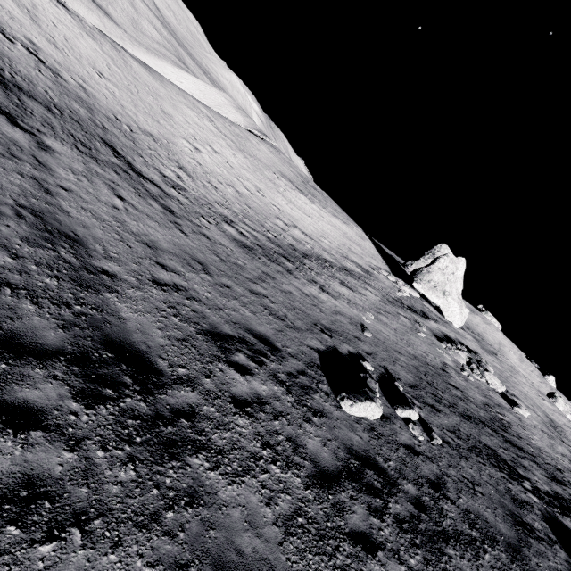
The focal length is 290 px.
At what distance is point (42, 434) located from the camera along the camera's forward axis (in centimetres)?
369

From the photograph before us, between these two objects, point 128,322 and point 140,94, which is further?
point 140,94

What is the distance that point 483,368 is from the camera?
19.1 metres

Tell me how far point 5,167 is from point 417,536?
44.7 feet

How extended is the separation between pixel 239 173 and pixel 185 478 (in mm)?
26059

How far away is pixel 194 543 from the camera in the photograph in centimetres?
374

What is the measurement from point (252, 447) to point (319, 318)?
8.35 meters

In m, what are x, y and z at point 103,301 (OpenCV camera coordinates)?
(-4.03, 0.35, 6.34)

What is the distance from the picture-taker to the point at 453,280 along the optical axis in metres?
30.1

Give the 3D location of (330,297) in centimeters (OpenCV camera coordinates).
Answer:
(264, 70, 1670)

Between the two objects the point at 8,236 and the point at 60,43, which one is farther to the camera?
the point at 60,43

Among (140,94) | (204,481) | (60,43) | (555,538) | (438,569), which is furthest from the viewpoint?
(140,94)

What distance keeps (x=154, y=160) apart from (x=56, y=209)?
1075 centimetres

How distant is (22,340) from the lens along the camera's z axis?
14.8 feet

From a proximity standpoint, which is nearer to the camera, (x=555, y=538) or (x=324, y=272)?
(x=555, y=538)

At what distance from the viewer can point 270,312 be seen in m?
11.1

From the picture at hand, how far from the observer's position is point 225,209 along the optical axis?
18688mm

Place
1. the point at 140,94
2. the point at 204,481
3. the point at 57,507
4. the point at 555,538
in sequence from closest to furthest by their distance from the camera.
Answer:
the point at 57,507 → the point at 204,481 → the point at 555,538 → the point at 140,94

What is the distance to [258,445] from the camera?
5.61m

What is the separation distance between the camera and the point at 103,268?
23.8ft

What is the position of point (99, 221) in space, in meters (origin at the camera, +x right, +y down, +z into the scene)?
(-5.77, -1.98, 8.86)

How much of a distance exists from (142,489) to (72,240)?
20.7 feet

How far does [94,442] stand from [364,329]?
43.2 ft
